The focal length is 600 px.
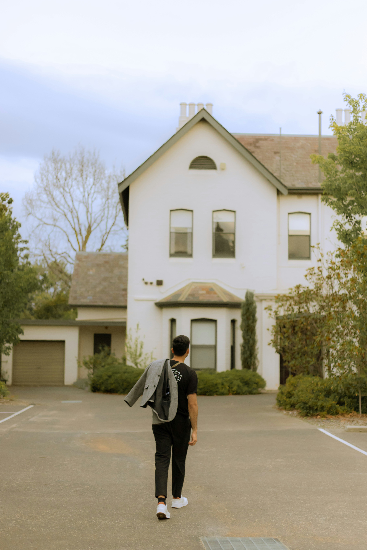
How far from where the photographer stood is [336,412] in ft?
43.2

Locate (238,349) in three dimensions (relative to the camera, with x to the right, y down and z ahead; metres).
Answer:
(2.06, 2.76, 22.25)

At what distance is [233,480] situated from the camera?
7465mm

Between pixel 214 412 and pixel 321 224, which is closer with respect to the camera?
pixel 214 412

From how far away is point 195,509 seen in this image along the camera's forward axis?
6113mm

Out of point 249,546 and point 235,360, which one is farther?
point 235,360

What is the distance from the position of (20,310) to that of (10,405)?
383 centimetres

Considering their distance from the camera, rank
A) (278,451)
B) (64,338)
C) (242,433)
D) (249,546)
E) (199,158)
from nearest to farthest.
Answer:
(249,546) < (278,451) < (242,433) < (199,158) < (64,338)

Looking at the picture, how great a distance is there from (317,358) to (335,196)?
14.9ft

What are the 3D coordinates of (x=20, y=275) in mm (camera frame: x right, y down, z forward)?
(-4993, 24, 18344)

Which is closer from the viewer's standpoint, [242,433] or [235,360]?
[242,433]

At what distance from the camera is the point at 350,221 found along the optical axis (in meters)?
15.4

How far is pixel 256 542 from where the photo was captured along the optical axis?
5.09 meters

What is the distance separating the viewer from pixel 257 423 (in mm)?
12492

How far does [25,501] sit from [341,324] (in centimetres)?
861

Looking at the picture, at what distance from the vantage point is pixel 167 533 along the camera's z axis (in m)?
5.31

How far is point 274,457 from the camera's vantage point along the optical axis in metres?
8.86

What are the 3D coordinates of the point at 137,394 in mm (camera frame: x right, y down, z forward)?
(-487, 1266, 6316)

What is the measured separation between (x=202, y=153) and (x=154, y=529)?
1921 cm

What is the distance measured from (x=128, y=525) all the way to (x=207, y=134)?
19.4 meters

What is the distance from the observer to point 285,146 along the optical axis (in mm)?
26547

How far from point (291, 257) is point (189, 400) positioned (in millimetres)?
17799

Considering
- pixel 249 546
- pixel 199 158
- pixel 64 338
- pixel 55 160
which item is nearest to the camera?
pixel 249 546
